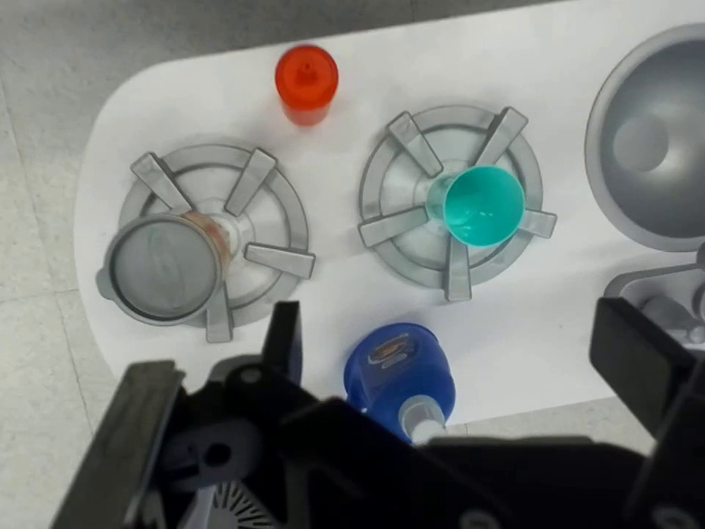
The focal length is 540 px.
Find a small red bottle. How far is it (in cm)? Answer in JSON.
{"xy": [308, 80], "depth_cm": 31.9}
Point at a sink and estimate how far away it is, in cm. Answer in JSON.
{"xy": [693, 140], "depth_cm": 41.1}
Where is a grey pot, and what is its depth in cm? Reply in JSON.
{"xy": [162, 268], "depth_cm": 31.1}
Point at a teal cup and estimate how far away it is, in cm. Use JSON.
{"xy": [484, 206], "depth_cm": 32.0}
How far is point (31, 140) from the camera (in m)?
0.83
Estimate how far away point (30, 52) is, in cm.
81.4
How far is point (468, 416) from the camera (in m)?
0.42
